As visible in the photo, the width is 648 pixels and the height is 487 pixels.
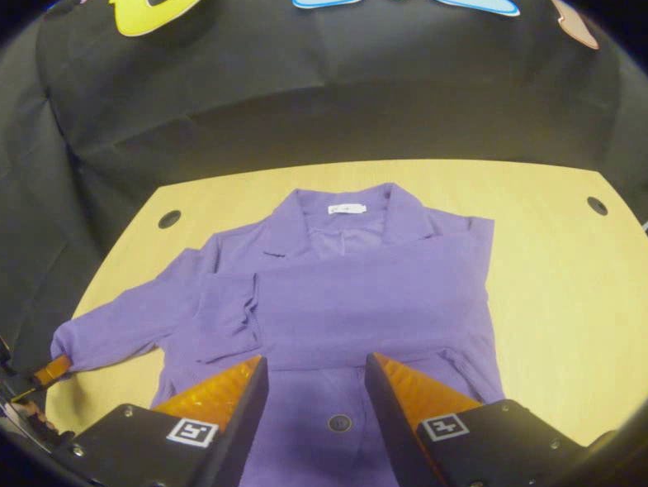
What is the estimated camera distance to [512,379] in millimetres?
178

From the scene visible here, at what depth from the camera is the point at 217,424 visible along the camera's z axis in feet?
0.228

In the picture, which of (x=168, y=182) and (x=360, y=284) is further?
(x=168, y=182)

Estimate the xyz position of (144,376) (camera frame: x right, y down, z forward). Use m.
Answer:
(-0.227, 0.194, 0.240)

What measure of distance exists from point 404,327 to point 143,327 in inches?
13.39

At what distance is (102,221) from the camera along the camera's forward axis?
0.654 m

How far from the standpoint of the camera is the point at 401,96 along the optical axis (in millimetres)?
372

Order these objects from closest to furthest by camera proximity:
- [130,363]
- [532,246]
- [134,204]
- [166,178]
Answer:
[130,363] < [532,246] < [166,178] < [134,204]

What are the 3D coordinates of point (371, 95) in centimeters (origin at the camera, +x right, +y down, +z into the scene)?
(8.4, -28.4, 38.0)

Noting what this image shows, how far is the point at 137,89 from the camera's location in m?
0.368

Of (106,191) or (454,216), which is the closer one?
(454,216)

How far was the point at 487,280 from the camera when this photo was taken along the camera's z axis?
0.270 meters

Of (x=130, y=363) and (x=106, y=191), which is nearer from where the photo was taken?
(x=130, y=363)

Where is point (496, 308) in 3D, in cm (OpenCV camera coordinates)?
(19.3, 8.1, 24.1)

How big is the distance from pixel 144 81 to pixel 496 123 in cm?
71.3

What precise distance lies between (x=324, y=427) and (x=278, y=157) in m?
0.522

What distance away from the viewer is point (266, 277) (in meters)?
0.319

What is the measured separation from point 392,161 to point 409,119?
0.355 ft

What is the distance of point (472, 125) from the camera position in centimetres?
39.1

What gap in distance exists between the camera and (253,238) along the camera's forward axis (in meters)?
0.386

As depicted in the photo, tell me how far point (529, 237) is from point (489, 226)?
84 mm

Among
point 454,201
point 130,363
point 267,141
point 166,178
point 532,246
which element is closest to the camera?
point 130,363

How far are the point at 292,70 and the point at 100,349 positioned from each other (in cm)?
60.0
